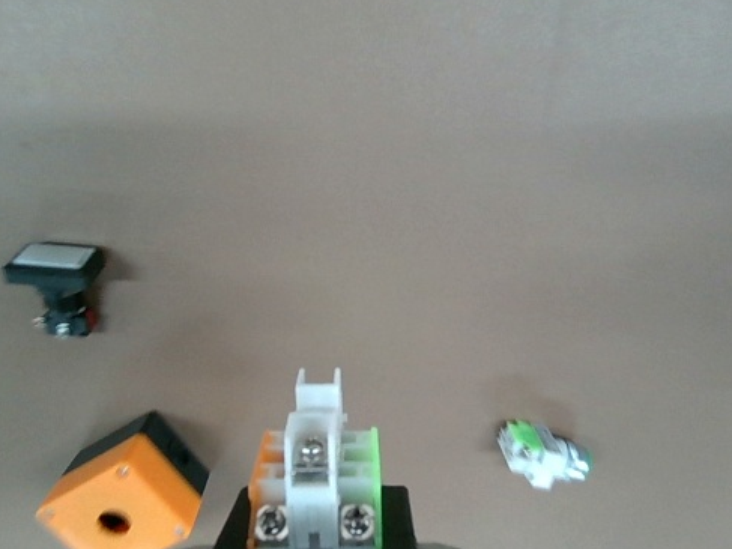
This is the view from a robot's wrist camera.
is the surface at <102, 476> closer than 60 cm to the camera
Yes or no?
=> Yes
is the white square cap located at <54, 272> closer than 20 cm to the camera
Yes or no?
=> No
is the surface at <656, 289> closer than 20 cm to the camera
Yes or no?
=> No
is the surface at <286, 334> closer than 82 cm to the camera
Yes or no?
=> Yes
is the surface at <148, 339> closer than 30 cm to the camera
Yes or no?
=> No
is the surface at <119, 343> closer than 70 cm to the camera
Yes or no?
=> Yes
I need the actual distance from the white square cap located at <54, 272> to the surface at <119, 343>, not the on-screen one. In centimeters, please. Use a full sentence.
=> In the real scene, the white square cap located at <54, 272> and the surface at <119, 343> are separated by 7.4 cm, point to point.
